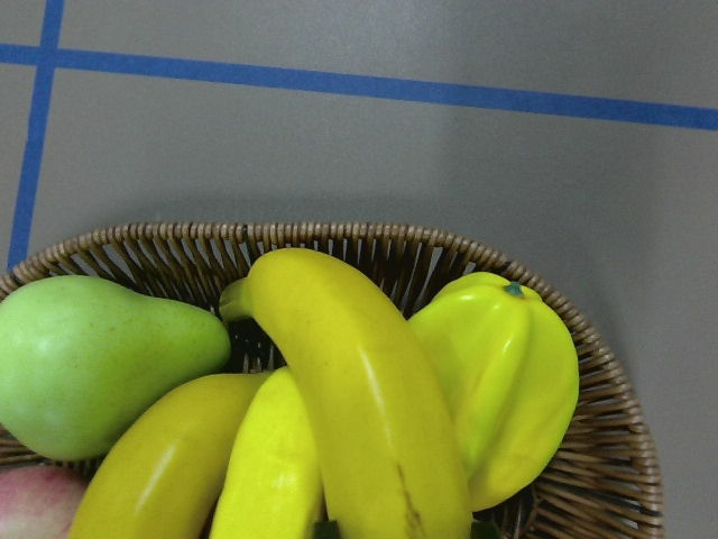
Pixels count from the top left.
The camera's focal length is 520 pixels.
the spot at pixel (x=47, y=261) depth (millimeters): 218
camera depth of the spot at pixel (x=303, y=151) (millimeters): 256
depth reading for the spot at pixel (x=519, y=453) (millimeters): 182
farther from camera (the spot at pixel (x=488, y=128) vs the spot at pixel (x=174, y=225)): spot at pixel (x=488, y=128)
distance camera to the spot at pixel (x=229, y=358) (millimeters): 231
